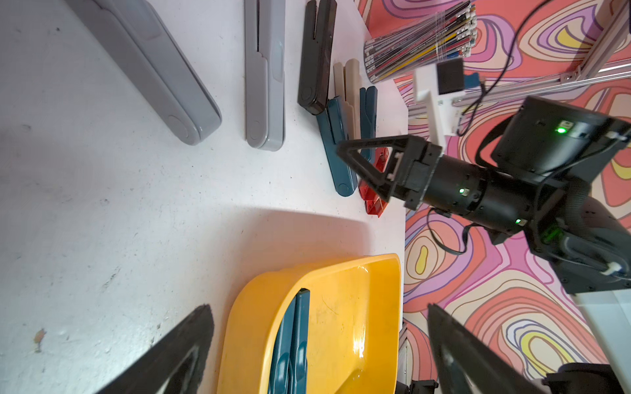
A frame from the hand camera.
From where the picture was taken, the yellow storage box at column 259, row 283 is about 195 mm away.
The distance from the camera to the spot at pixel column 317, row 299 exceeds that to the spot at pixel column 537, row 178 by 108 mm.
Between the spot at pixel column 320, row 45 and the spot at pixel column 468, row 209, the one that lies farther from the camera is the spot at pixel column 320, row 45.
